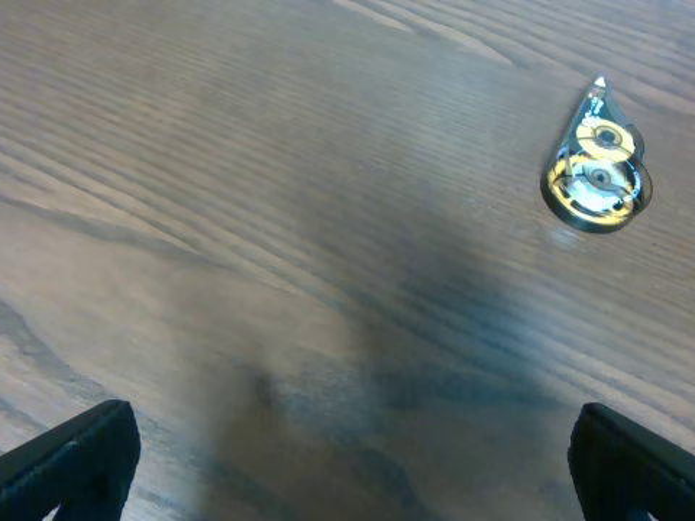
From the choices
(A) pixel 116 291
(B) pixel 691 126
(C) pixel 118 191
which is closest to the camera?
(A) pixel 116 291

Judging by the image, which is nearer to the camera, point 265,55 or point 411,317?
point 411,317

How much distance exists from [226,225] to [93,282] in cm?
5.9

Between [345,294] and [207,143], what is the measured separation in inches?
4.07

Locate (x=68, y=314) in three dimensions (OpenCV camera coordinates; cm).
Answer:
(-11.0, 2.2, 18.6)

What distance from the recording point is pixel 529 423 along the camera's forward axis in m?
0.176

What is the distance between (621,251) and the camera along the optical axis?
0.214 metres

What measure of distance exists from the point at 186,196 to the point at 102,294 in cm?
5.6

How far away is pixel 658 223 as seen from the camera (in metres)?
0.222

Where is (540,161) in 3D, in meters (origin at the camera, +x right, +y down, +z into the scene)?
(0.098, -0.050, 0.236)

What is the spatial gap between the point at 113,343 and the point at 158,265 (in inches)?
1.42

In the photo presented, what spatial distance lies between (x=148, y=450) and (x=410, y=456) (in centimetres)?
9.3

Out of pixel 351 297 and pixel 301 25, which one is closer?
pixel 351 297

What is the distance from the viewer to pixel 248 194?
0.217m

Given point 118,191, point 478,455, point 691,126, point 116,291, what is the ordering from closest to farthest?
1. point 478,455
2. point 116,291
3. point 118,191
4. point 691,126

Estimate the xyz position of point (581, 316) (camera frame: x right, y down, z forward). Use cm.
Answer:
(9.9, 2.4, 19.8)

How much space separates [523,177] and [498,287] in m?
0.064

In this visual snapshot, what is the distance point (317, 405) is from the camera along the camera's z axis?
0.573ft

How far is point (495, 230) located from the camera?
0.215 meters

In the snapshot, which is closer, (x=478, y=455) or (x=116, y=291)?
(x=478, y=455)

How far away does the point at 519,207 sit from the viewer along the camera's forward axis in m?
0.222

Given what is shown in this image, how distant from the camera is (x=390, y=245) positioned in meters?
0.209

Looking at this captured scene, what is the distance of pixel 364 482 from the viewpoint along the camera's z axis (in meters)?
0.163
